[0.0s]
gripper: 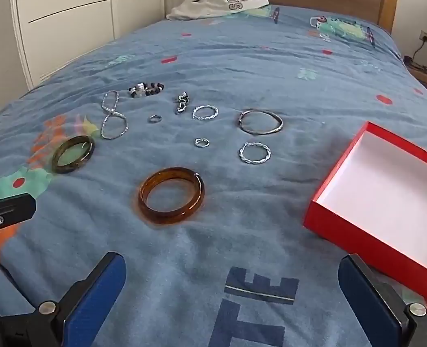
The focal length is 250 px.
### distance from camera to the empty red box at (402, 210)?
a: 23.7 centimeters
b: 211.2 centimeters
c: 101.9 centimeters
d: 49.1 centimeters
a: 23.7 centimeters

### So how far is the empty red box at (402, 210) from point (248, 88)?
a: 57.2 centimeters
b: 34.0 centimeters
b: 34.0 centimeters

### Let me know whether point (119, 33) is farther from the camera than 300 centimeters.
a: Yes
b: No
b: No

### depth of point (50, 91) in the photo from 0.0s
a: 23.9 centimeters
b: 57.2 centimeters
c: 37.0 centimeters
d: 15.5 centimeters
b: 57.2 centimeters

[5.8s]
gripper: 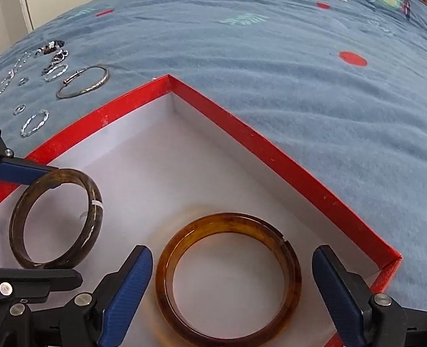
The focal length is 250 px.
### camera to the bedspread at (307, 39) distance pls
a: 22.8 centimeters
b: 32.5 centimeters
b: 32.5 centimeters

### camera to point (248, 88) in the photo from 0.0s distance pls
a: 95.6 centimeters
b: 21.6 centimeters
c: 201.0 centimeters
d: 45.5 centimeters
d: 45.5 centimeters

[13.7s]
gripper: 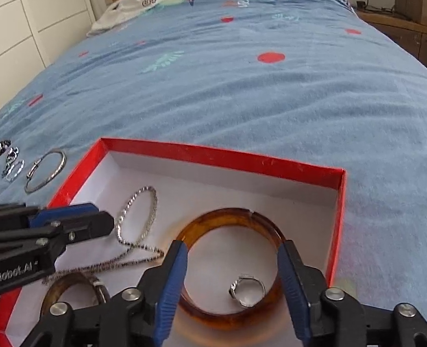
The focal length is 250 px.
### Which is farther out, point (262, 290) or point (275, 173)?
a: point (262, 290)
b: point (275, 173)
b: point (275, 173)

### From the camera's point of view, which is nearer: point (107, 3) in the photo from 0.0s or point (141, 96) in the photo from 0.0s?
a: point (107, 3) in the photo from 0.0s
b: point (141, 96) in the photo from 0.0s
b: point (141, 96) in the photo from 0.0s

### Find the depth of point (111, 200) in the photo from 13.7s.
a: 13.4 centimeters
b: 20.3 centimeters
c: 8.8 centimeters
b: 20.3 centimeters

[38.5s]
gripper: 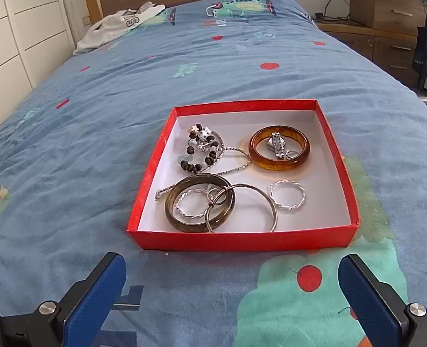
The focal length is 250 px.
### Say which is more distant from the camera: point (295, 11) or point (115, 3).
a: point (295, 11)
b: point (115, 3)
b: point (115, 3)

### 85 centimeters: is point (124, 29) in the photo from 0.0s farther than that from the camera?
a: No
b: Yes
b: Yes

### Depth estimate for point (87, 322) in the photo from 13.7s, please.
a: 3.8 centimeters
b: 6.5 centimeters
b: 6.5 centimeters

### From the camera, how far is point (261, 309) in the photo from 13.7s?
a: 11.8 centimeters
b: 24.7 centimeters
a: 11.8 centimeters

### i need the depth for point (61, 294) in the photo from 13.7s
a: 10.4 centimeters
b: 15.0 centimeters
b: 15.0 centimeters

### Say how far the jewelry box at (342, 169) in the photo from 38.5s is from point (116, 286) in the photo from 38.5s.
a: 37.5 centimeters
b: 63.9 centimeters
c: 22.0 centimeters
c: 22.0 centimeters

